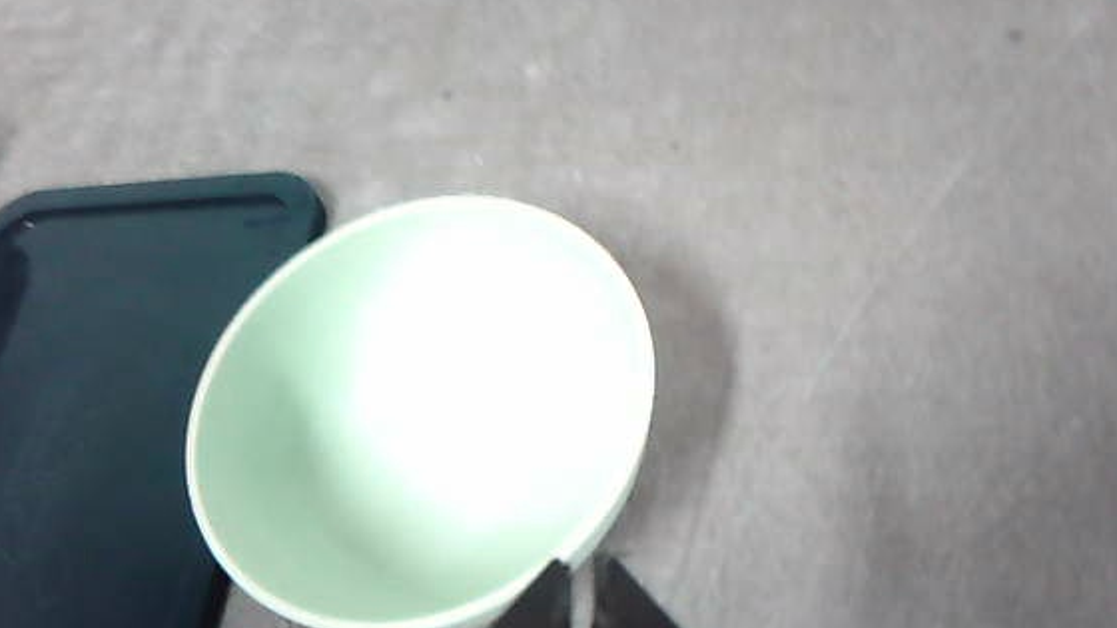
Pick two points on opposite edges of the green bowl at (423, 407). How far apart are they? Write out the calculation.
Physical size ≈ 13.5 cm
Opposite edges: (207, 544), (635, 291)
Size in pixels = √((635 − 207)² + (544 − 291)²) = 497 px
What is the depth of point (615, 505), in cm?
23.3
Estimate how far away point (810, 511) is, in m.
0.270
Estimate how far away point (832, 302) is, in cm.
30.3
